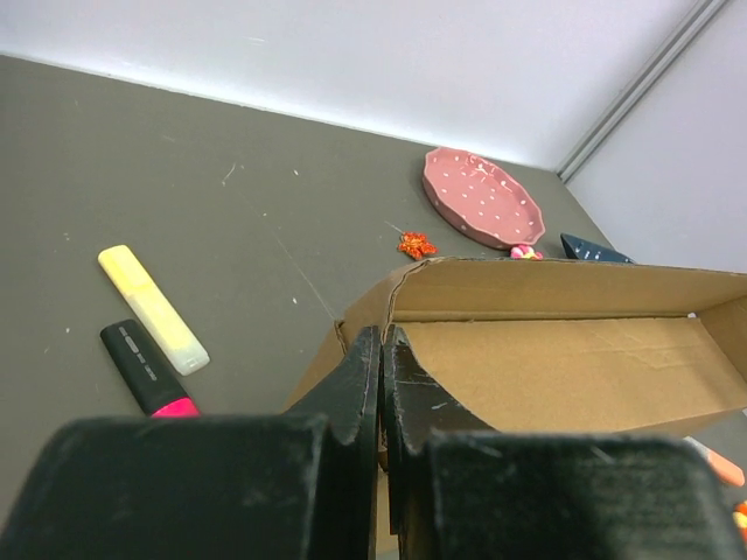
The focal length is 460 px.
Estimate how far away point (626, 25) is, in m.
0.69
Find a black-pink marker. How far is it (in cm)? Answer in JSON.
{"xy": [161, 397], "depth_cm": 28.7}
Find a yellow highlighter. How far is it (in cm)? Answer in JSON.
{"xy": [159, 317], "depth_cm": 32.4}
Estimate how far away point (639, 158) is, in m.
0.79
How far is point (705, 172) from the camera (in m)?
0.69
